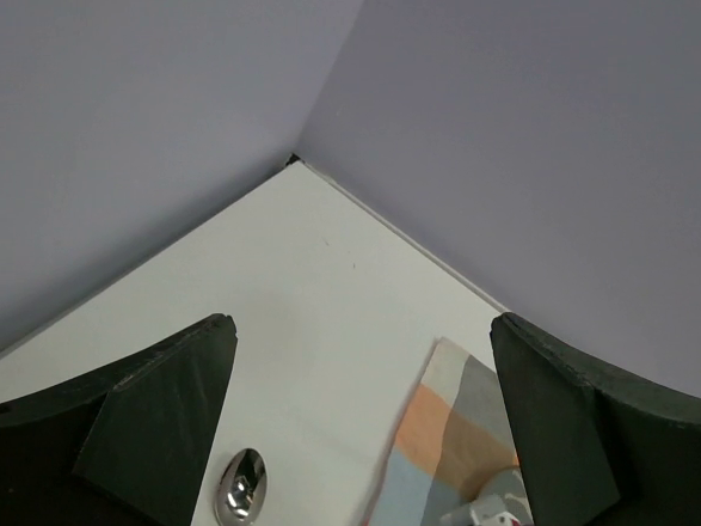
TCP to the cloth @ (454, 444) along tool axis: 106 millimeters
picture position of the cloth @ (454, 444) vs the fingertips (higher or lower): lower
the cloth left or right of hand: right
